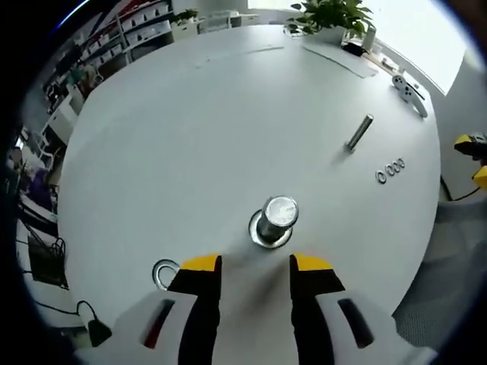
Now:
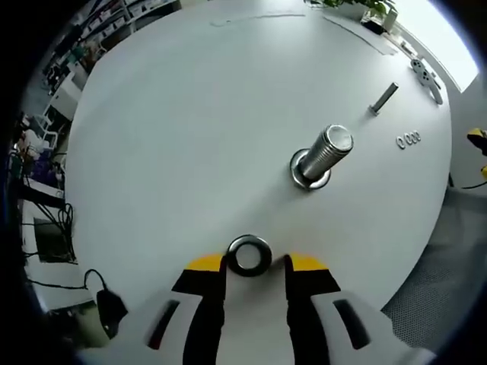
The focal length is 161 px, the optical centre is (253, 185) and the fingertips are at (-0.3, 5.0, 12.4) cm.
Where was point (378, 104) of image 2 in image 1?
[353, 141]
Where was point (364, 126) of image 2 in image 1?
[340, 165]
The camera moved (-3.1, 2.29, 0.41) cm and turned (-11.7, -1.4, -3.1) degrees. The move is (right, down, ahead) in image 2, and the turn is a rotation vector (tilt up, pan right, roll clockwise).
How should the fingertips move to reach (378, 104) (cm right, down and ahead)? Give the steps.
In image 1: (353, 141)
Lens distortion: too large to triangulate
Depth ≈ 14.3 cm
Right of the camera ≈ 16.4 cm
Down from the camera ≈ -10.5 cm
From the fingertips = (right, down, depth) - fingertips = (16.4, -10.5, 14.3) - (-0.3, 5.0, 12.4) = (16.7, -15.5, 1.9) cm
Is that point where the fingertips would close? no
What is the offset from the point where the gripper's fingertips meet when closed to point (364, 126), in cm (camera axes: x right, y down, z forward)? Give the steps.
In image 1: (340, 165)
Lens distortion: too large to triangulate
Depth ≈ 15.5 cm
Right of the camera ≈ 13.8 cm
Down from the camera ≈ -7.2 cm
From the fingertips = (right, down, depth) - fingertips = (13.8, -7.2, 15.5) - (-0.3, 5.0, 12.4) = (14.1, -12.2, 3.1) cm
Is that point where the fingertips would close? no
